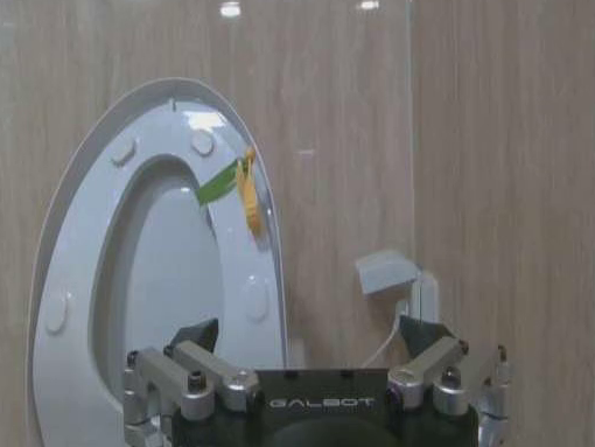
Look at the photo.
1. Estimate depth: the spot at pixel (181, 53). Measure in mm. Use a full sentence.
The range from the camera to the spot at pixel (181, 53) is 882 millimetres.
2. Tell me whether the spot at pixel (421, 291) is closer to the camera than the spot at pixel (519, 105). Yes or no?
no
3. Estimate the distance from the camera to the spot at pixel (61, 358). Measure in mm. Use a full sentence.
From the viewpoint of this photo, the spot at pixel (61, 358) is 541 millimetres away.
4. Can you tell how far the spot at pixel (403, 65) is from the camera, in mm? Use a full sentence.
Measured from the camera, the spot at pixel (403, 65) is 880 millimetres away.
5. Compare the depth of the spot at pixel (100, 312) and the spot at pixel (321, 348); which is closer to the camera? Use a full sentence.
When the spot at pixel (100, 312) and the spot at pixel (321, 348) are compared by distance to the camera, the closer is the spot at pixel (100, 312).
